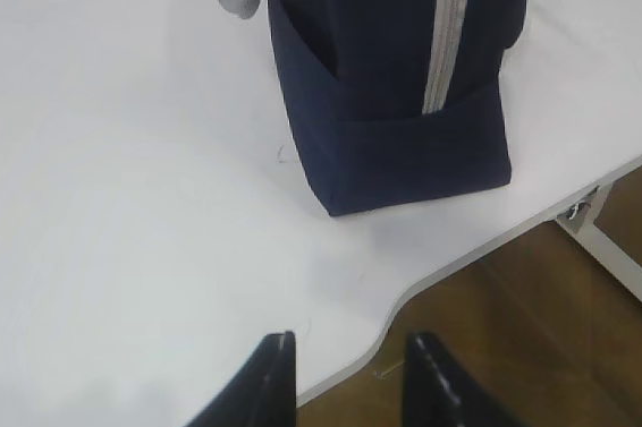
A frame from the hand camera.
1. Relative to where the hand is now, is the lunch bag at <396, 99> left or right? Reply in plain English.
Horizontally, the lunch bag at <396, 99> is offset from the gripper to the right.
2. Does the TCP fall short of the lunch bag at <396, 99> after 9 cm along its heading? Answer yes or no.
yes
